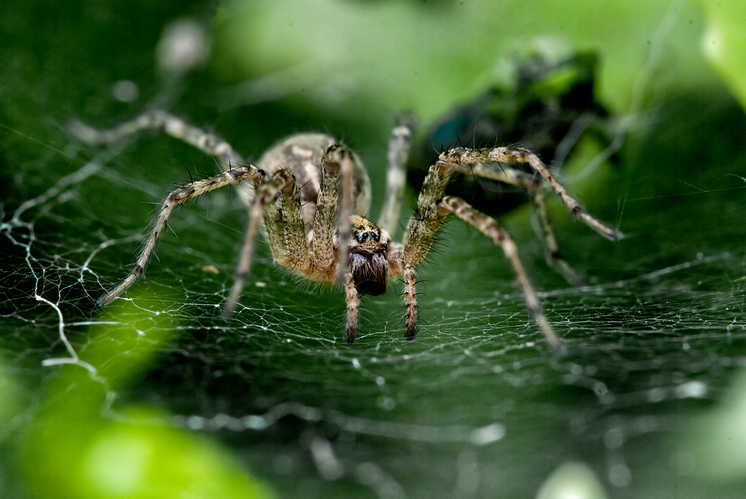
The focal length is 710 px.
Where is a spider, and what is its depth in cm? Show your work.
Location: (338, 204)
Edges: (70, 129), (618, 238)
Size in the image = √((618 - 70)² + (238 - 129)²) = 559 px
Actual size ≈ 4.0 cm
Depth = focal length · actual size / size in the image = 710 · 4.0 / 559 = 5.1 cm
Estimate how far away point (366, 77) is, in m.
0.07
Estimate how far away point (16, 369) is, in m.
0.04
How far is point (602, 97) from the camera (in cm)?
6.2
